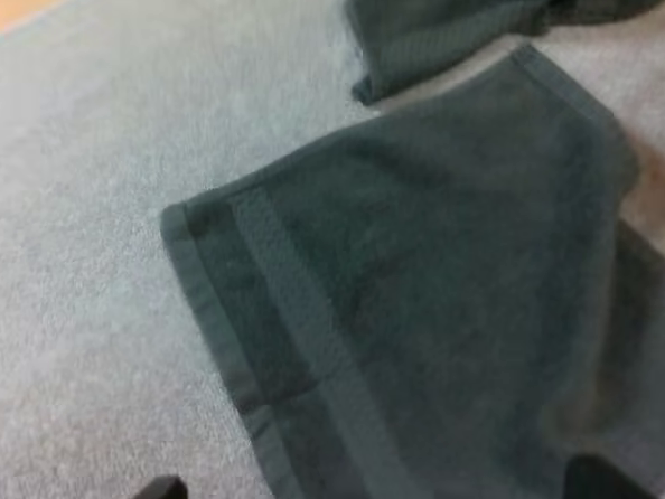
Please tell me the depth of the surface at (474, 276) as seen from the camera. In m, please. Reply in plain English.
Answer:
It's about 0.332 m away.
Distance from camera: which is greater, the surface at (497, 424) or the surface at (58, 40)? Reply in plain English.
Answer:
The surface at (58, 40) is the more distant one.
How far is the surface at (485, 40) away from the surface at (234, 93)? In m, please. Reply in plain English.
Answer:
It comes to 0.142 m.
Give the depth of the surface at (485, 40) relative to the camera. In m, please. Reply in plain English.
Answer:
The camera is 0.380 m from the surface at (485, 40).
